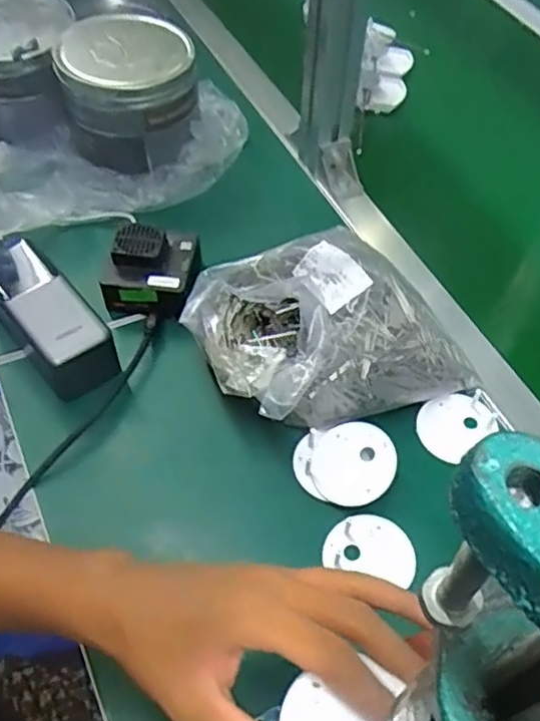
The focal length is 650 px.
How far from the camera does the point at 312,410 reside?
488 mm

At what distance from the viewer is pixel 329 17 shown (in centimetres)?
57.2

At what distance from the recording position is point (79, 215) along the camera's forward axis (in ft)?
2.089

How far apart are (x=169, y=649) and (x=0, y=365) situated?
329 millimetres

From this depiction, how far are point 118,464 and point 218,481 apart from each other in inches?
3.07

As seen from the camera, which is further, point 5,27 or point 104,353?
point 5,27

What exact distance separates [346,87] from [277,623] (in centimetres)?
51.3

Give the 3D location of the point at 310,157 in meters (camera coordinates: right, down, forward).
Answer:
(0.042, -0.204, 0.680)

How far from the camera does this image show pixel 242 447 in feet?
1.698

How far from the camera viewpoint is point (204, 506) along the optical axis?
19.90 inches

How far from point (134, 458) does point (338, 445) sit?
15.9cm

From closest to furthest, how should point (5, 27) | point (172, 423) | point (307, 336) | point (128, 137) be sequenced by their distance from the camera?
point (307, 336), point (172, 423), point (128, 137), point (5, 27)

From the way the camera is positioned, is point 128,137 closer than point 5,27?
Yes

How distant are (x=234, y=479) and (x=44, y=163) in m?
0.353

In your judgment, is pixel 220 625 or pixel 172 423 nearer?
pixel 220 625

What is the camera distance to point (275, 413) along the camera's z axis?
1.505 feet

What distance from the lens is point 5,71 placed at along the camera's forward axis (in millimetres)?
623

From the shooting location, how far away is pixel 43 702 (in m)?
0.531

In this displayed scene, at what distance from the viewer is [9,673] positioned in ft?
1.801

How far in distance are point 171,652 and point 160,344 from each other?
0.306 metres

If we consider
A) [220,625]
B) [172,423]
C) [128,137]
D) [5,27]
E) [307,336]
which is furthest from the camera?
[5,27]

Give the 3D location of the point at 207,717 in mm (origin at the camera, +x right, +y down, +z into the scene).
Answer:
(-27, 156, 277)

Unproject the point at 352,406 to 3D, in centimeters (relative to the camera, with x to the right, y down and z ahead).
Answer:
(6.2, 3.5, 48.9)
